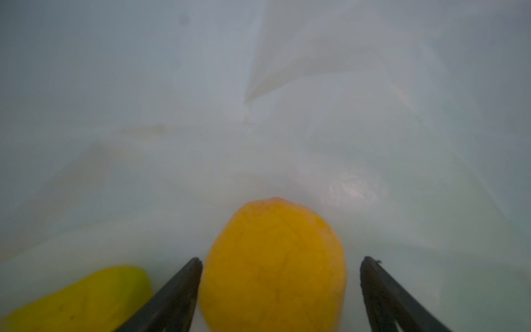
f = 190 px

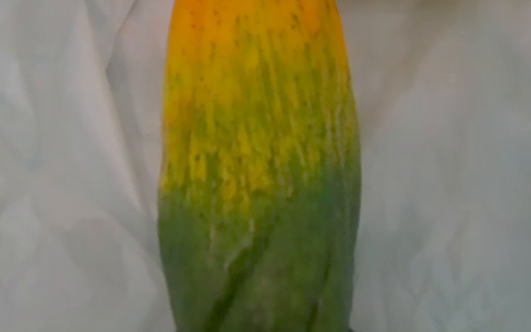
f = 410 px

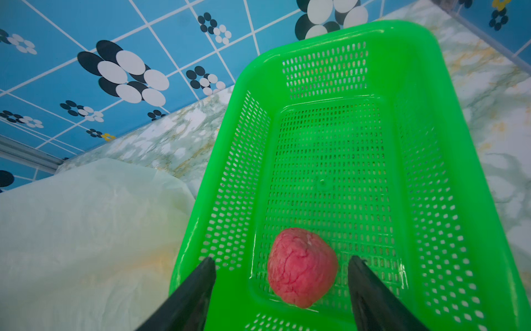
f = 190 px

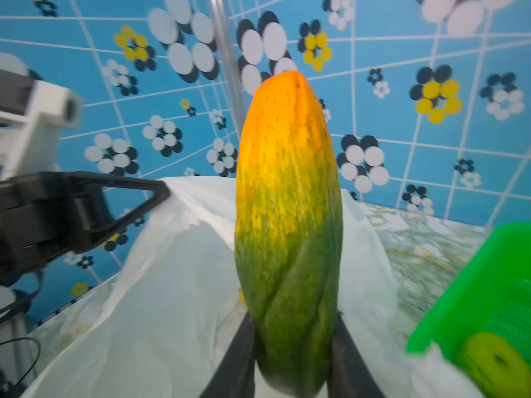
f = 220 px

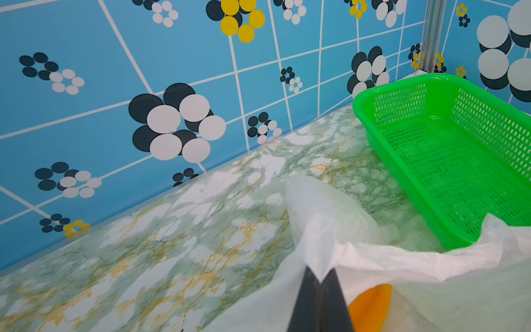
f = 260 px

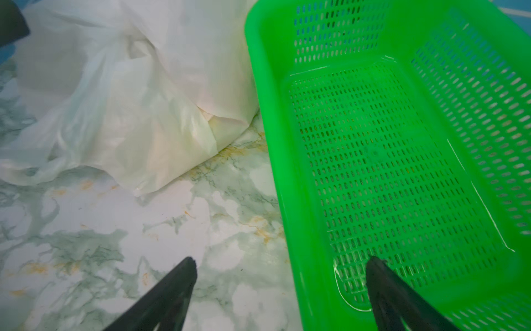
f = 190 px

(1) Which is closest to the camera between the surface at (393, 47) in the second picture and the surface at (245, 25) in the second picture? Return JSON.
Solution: {"value": "surface at (245, 25) in the second picture"}
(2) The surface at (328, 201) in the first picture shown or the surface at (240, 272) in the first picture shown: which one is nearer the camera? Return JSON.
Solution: {"value": "surface at (240, 272) in the first picture shown"}
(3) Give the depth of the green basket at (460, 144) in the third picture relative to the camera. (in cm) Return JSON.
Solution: {"value_cm": 15.1}
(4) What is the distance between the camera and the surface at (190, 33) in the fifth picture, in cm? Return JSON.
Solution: {"value_cm": 46.9}
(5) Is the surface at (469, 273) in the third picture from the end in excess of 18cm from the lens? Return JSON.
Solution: {"value": true}
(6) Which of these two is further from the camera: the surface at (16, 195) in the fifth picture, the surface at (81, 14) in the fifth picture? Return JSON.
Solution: {"value": "surface at (16, 195) in the fifth picture"}
